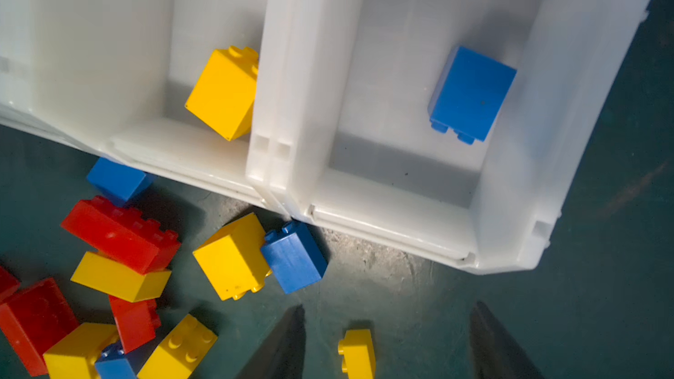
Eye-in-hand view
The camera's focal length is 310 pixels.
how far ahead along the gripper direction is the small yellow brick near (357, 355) 0.08 m
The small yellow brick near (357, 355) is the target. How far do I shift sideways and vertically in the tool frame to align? left 0.01 m / down 0.15 m
